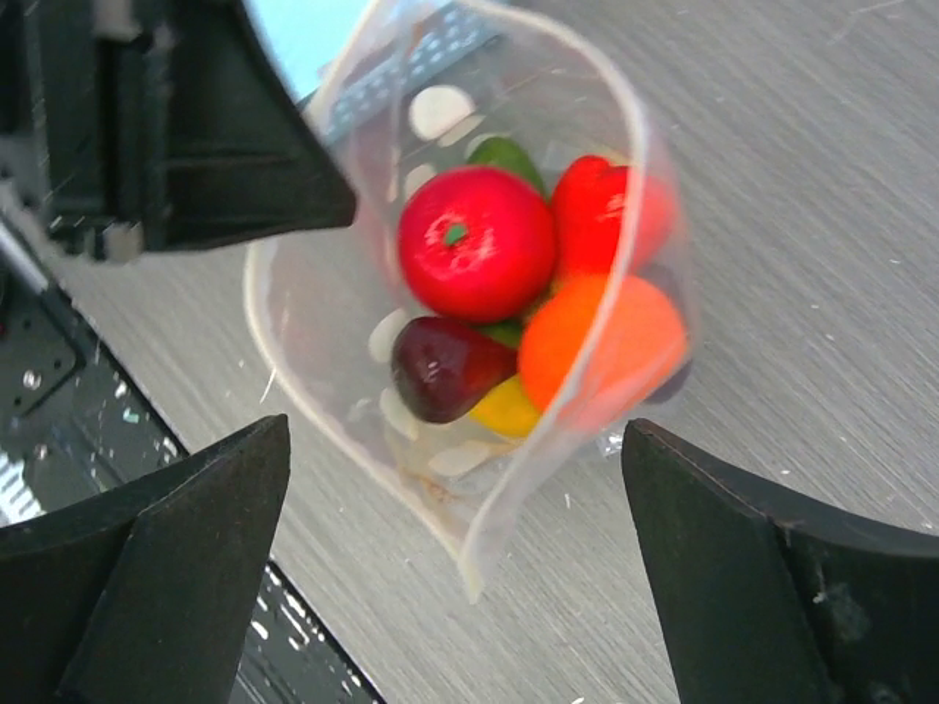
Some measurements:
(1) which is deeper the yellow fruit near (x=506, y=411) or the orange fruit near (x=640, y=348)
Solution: yellow fruit
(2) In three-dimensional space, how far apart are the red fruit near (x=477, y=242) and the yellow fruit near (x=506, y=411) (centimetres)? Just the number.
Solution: 8.4
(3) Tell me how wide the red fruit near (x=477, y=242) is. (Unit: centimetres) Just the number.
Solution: 7.4
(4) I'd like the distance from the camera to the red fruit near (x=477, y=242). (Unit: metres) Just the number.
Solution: 0.255
